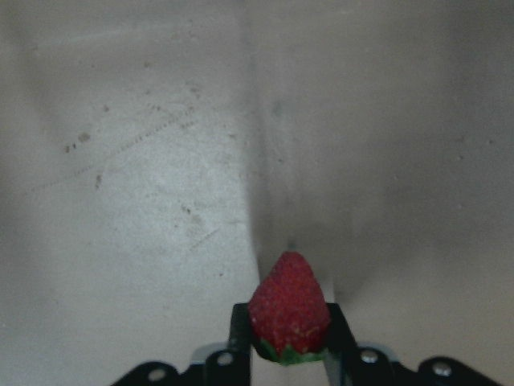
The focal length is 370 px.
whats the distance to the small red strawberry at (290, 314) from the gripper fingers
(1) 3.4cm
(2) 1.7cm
(1)
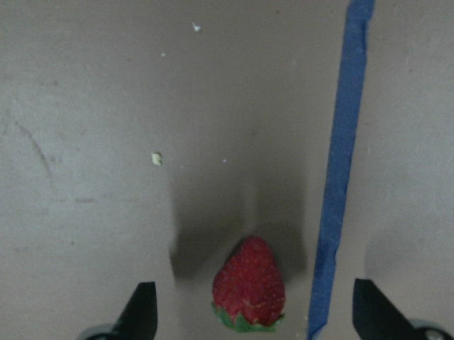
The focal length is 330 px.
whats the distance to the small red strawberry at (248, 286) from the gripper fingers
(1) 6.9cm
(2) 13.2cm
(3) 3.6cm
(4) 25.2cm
(3)
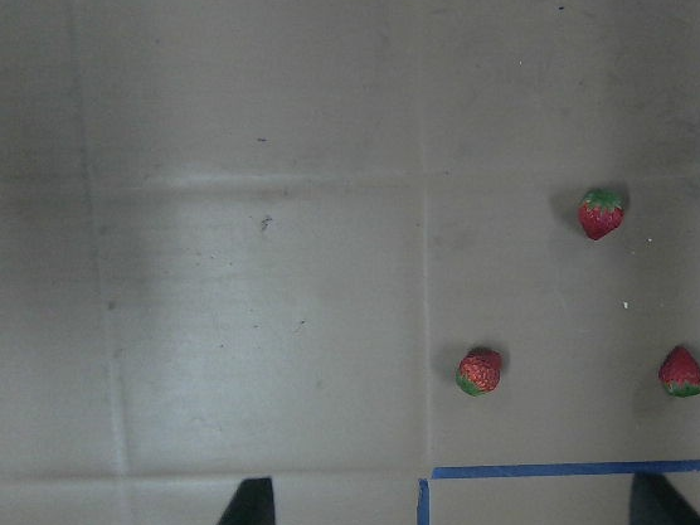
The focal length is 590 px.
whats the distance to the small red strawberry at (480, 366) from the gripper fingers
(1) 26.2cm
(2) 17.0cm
(1)
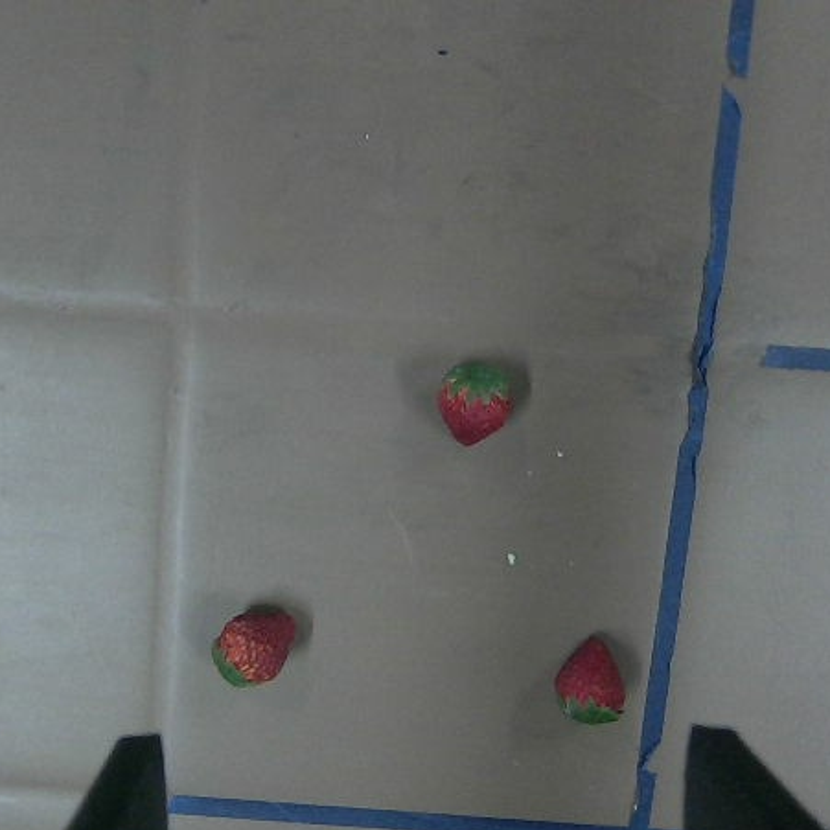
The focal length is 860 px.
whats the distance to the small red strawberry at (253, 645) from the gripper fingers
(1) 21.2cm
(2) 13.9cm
(1)
